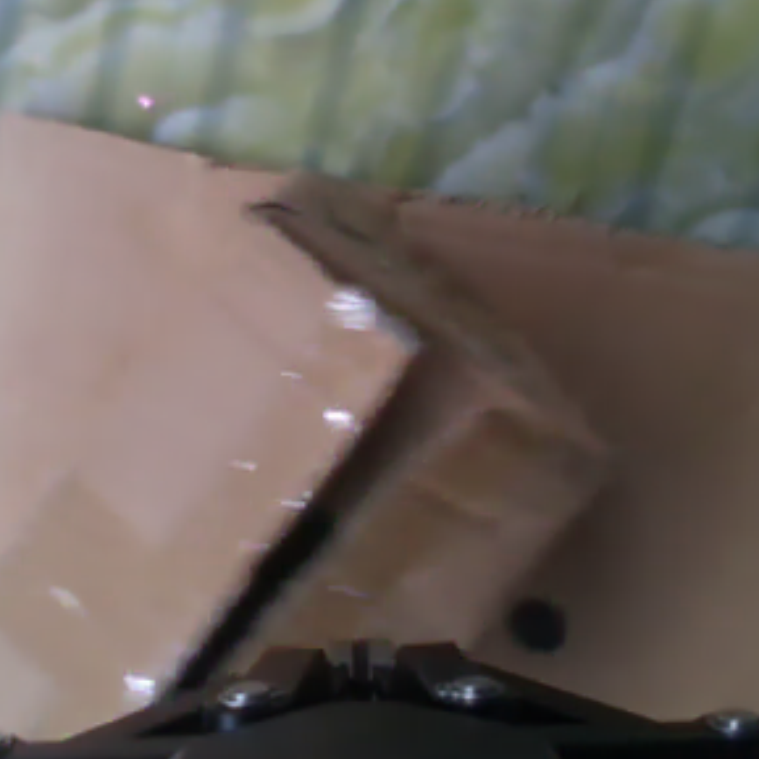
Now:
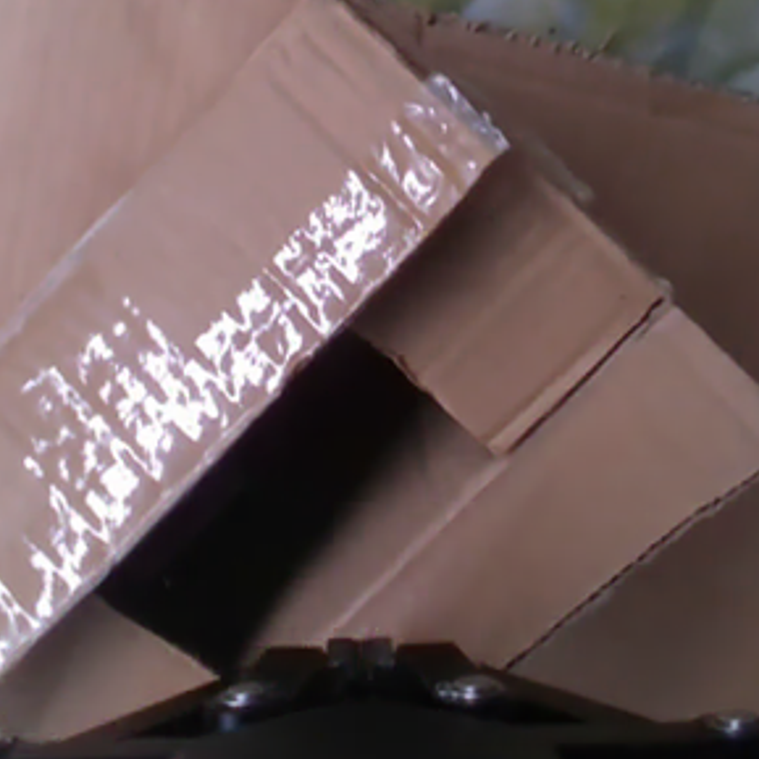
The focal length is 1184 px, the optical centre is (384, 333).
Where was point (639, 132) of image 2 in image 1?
[609, 285]
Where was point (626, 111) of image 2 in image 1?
[594, 266]
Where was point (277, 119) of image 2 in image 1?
[239, 350]
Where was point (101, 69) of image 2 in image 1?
[105, 269]
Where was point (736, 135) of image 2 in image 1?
[701, 280]
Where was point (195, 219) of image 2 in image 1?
[174, 443]
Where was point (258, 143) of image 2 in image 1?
[224, 372]
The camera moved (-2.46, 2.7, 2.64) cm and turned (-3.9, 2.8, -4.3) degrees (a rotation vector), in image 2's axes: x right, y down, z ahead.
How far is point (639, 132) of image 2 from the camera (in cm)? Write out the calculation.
Same point in image 1: (609, 285)
Lens distortion: small
Corrected for the turn = (609, 285) rotated by (3.9, -2.8, 4.3) degrees = (556, 220)
Disparity in y = 220 - 132 = 88 px
Pixels from centre = 220 - 333 = -113 px
Depth = (focal length * move down - pixels from centre * move ahead) / disparity = (1184 * 2.7 - (-113) * 2.64) / 88 = (3196.8 - (-298.32)) / 88 = 3495.12 / 88 = 39.7 cm
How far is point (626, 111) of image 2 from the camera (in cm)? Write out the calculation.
Same point in image 1: (594, 266)
Lens distortion: small
Corrected for the turn = (594, 266) rotated by (3.9, -2.8, 4.3) degrees = (543, 199)
Disparity in y = 199 - 111 = 88 px
Pixels from centre = 199 - 333 = -134 px
Depth = (focal length * move down - pixels from centre * move ahead) / disparity = (1184 * 2.7 - (-134) * 2.64) / 88 = (3196.8 - (-353.76)) / 88 = 3550.56 / 88 = 40.3 cm
